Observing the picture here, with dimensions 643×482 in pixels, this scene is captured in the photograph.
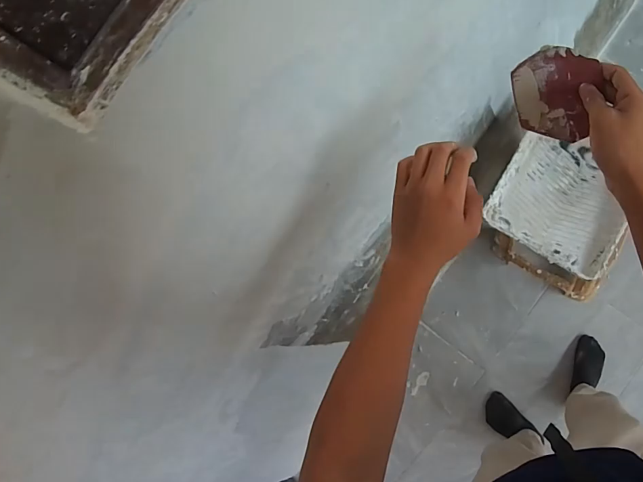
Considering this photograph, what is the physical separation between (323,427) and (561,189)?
0.73 metres

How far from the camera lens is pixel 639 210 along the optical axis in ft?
0.86

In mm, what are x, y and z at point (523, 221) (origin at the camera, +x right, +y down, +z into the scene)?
(414, -41, 786)

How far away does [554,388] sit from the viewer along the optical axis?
3.488ft

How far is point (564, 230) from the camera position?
0.75 meters

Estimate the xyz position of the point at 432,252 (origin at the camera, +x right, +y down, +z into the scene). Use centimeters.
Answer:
(10.6, 1.1, 38.9)

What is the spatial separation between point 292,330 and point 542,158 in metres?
0.65

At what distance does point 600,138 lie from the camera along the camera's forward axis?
27.9 cm

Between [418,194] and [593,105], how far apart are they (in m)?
0.19

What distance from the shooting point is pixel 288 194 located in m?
0.56

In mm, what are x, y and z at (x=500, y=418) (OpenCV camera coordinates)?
(522, 559, 1114)

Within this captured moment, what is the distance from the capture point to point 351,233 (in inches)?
29.85

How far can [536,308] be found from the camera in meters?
1.16

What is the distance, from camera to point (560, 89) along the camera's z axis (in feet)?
1.12

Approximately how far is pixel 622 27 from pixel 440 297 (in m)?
1.30

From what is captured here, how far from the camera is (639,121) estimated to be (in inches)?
10.40
